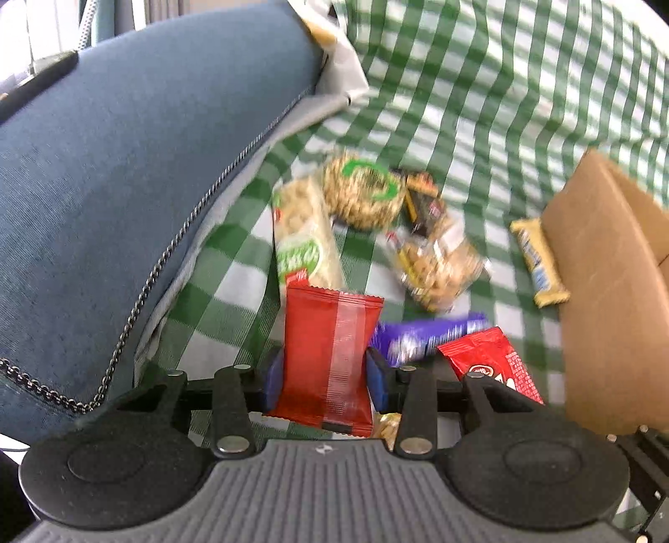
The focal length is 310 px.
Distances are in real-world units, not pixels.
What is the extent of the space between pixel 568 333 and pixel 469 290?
0.406 ft

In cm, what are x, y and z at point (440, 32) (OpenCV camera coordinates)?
(18.8, -40.4, 36.2)

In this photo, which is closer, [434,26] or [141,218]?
[141,218]

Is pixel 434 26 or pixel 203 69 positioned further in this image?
pixel 434 26

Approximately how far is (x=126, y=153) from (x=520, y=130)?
0.60 meters

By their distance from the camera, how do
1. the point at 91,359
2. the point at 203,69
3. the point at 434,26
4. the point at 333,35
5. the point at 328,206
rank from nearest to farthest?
the point at 91,359
the point at 203,69
the point at 328,206
the point at 333,35
the point at 434,26

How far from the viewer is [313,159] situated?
348 mm

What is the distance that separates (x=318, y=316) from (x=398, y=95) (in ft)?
1.67

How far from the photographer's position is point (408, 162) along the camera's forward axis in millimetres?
373

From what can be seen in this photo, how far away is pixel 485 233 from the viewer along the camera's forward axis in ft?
1.06

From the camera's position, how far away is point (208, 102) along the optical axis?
19.7cm

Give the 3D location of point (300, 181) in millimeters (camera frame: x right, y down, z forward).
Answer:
(-21, -81, 252)

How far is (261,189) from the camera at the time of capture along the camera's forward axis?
0.26m

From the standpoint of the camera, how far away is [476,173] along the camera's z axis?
0.38 meters

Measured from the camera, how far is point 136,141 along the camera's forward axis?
14.0 cm

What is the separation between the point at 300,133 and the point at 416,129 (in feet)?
0.61

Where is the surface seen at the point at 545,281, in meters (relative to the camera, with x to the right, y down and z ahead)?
(0.235, 0.003, 0.273)

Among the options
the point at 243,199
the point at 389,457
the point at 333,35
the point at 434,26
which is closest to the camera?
the point at 389,457

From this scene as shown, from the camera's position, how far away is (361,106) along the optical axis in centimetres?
43.3

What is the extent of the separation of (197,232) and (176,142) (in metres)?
0.08

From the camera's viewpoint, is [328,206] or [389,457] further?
[328,206]

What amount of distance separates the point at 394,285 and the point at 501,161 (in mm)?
342

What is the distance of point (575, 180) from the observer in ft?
0.92
